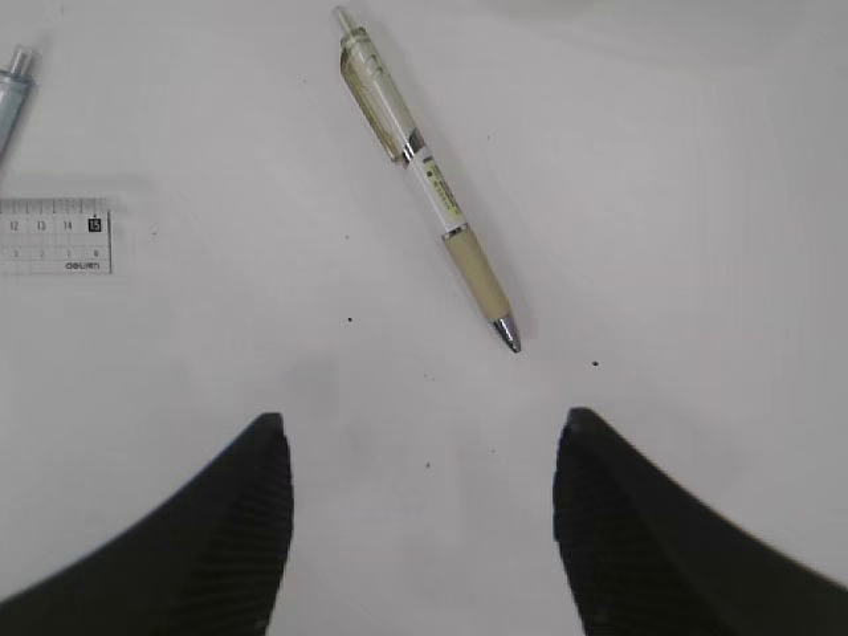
Prompt: The beige grip located at [464, 245] stays put; if you carried the ruler located at [48, 235] there, would you move it right or left across the image?
(A) right
(B) left
Response: A

Prompt: If you use the ruler located at [48, 235] as a reference, is the cream-barrelled pen located at [369, 80] on the left or the right in the photo?
(A) right
(B) left
Response: A

Prompt: What vertical direction in the picture is the cream-barrelled pen located at [369, 80] from the ruler located at [48, 235], up or down?
(A) up
(B) down
Response: A

